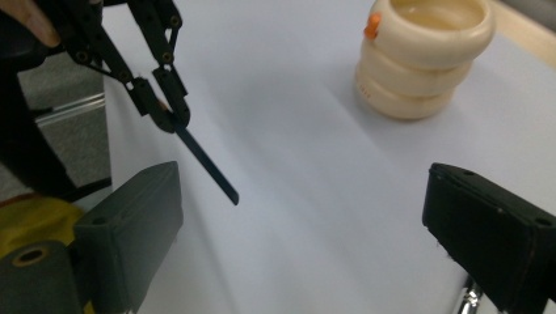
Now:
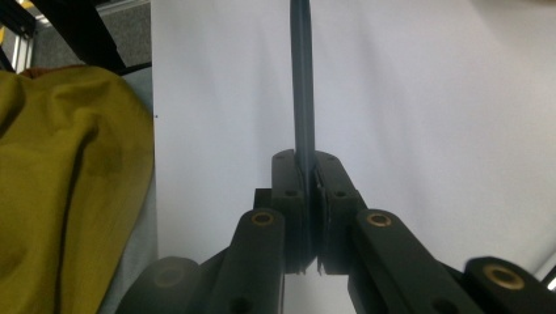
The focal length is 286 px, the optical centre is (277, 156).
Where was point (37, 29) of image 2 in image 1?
out of view
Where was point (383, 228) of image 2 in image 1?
on the gripper
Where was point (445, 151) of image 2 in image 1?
[362, 244]
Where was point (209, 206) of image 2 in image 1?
out of view
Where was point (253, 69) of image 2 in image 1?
[204, 197]
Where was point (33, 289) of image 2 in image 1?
out of view
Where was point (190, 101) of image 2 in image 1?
hidden
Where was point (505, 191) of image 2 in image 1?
[410, 270]
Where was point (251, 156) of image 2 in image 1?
[210, 276]
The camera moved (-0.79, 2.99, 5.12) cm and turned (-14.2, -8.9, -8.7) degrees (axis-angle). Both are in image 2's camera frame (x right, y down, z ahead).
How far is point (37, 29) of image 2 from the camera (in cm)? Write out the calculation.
Same point in image 1: out of view, so can't triangulate
Estimated depth ≈ 122.1 cm
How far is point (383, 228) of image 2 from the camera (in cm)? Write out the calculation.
Same point in image 1: it moves with the camera, so can't triangulate
Estimated depth ≈ 6.7 cm
